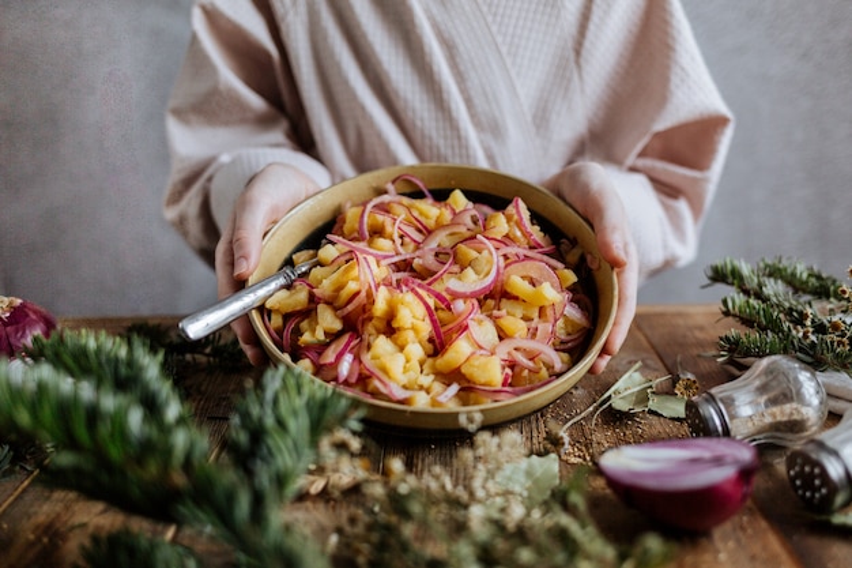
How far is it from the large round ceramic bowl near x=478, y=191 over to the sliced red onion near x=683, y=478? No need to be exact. About 29 cm
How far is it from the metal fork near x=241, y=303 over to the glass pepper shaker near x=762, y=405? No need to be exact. About 32 cm
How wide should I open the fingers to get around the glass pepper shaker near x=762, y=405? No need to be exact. About 5 cm
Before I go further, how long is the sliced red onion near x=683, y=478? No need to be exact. About 8 cm
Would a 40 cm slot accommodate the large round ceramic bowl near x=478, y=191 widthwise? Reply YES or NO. YES
